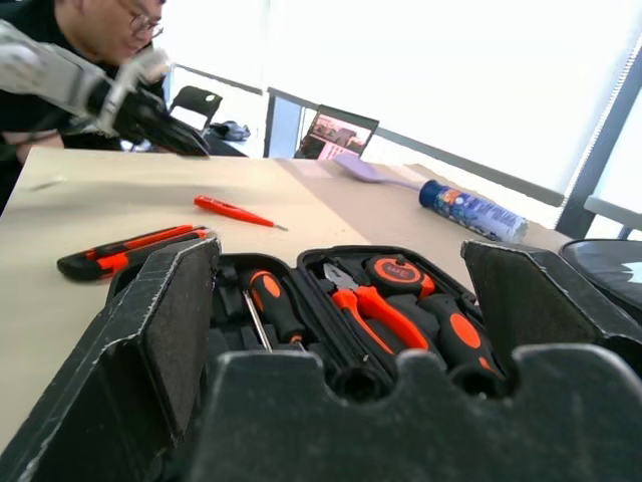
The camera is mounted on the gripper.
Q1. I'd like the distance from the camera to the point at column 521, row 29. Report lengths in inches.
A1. 33.3 inches.

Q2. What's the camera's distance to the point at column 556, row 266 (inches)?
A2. 2.8 inches.

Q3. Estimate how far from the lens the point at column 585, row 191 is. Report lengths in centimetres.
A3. 77.7 centimetres.

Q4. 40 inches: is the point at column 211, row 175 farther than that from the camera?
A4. No.

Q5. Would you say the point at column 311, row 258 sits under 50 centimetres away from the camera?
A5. Yes.

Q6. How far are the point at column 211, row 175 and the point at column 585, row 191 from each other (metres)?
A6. 0.715 metres.

